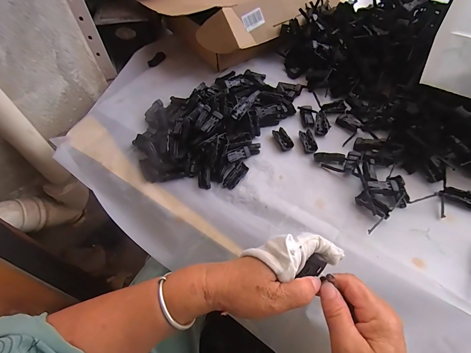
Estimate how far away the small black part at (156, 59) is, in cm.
63.8
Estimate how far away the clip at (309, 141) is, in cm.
47.2
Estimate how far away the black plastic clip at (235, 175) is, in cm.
43.7
